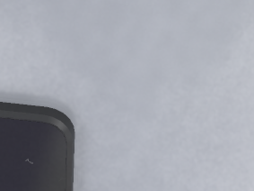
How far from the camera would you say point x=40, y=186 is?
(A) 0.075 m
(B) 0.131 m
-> B
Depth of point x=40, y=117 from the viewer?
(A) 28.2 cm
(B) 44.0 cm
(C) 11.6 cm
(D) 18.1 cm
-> C
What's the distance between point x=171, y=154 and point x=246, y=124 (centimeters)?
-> 3.0 cm
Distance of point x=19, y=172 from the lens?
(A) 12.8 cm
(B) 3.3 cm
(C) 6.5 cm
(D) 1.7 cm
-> A
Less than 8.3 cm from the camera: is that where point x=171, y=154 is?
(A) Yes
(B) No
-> B
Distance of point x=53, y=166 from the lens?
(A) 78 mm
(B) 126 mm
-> B
